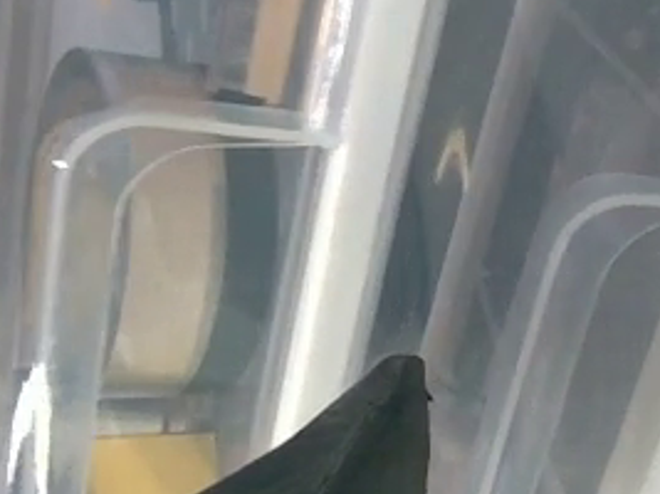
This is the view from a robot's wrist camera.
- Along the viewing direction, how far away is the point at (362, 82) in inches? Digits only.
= 5.6
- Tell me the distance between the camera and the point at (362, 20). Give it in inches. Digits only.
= 5.4
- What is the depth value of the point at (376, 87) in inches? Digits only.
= 5.6
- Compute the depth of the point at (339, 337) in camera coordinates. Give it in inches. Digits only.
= 6.1
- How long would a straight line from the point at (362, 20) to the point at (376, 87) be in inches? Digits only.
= 0.3
